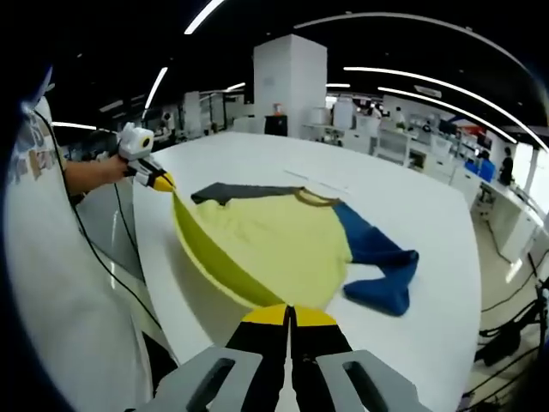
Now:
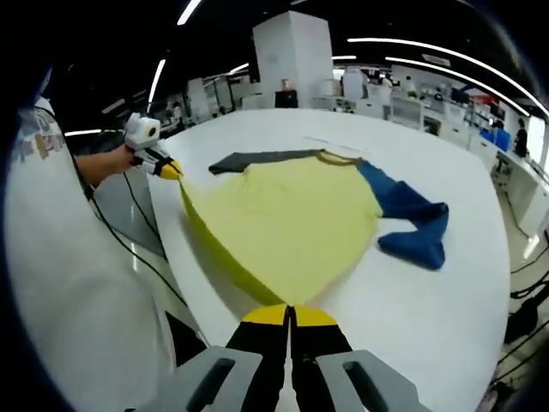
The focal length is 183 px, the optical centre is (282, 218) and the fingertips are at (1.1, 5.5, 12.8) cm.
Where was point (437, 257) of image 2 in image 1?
[401, 304]
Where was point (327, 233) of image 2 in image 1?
[296, 277]
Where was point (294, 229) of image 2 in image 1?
[266, 270]
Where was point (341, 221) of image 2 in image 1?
[311, 266]
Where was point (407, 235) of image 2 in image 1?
[373, 282]
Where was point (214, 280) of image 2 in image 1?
[193, 302]
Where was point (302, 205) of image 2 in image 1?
[275, 247]
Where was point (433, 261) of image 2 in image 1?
[396, 307]
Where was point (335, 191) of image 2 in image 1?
[309, 234]
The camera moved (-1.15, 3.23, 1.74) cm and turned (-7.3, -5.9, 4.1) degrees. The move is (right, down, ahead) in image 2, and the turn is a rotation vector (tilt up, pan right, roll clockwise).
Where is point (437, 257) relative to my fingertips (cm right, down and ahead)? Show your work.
In image 1: (401, 304)
Lens distortion: too large to triangulate
Estimated depth ≈ 18.4 cm
Right of the camera ≈ 21.7 cm
Down from the camera ≈ 5.5 cm
Offset = (right, down, depth) − fingertips = (21.7, 5.5, 18.4) − (1.1, 5.5, 12.8) = (20.6, 0.0, 5.6) cm
Between the fingers? no
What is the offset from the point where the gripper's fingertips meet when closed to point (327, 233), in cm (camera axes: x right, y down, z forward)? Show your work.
In image 1: (296, 277)
Lens distortion: too large to triangulate
Estimated depth ≈ 26.4 cm
Right of the camera = (x − centre x) × depth / focal length = (327 − 282) × 26.4 / 183 = 6.5 cm
Down from the camera = (y − centre y) × depth / focal length = (233 − 218) × 26.4 / 183 = 2.2 cm
Offset = (right, down, depth) − fingertips = (6.5, 2.2, 26.4) − (1.1, 5.5, 12.8) = (5.4, -3.3, 13.6) cm
Between the fingers? no
